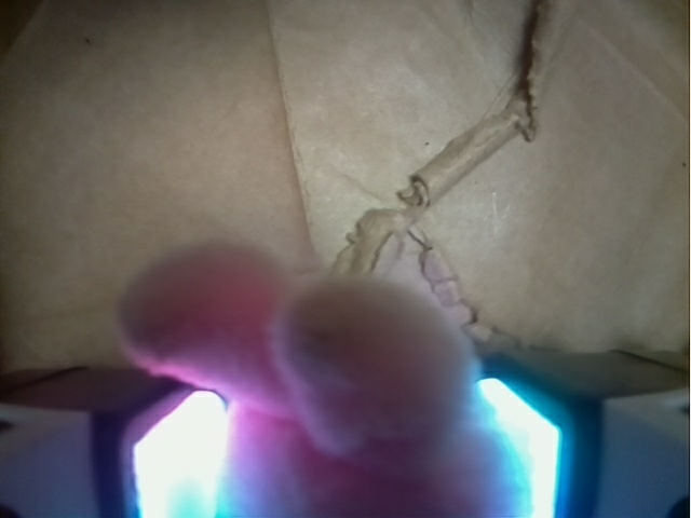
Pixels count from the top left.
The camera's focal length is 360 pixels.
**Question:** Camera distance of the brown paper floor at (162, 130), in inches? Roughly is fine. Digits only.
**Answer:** 3

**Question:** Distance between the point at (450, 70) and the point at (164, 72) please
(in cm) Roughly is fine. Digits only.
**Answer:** 7

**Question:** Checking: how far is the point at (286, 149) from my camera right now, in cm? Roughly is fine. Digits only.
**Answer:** 9

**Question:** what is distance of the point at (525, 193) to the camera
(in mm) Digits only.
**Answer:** 90

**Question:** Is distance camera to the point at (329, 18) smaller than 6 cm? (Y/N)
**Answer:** N.

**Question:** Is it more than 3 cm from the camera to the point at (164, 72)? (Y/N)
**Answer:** Y.

